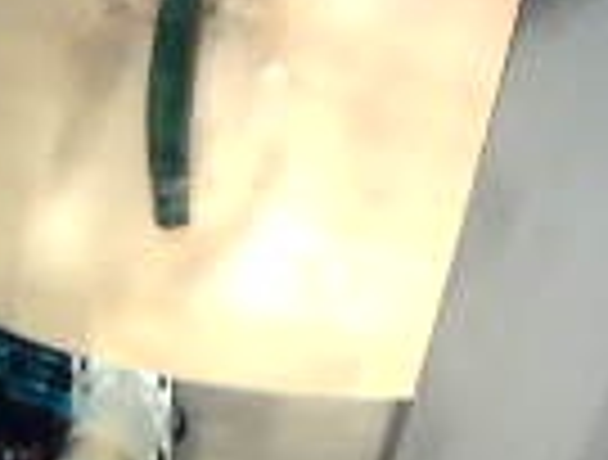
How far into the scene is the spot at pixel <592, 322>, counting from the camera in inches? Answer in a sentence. The spot at pixel <592, 322> has a depth from the camera of 20.9 inches.
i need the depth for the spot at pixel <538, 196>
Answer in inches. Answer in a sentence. The estimated depth of the spot at pixel <538, 196> from the camera is 30.8 inches.
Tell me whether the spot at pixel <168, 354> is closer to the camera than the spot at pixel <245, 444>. Yes.
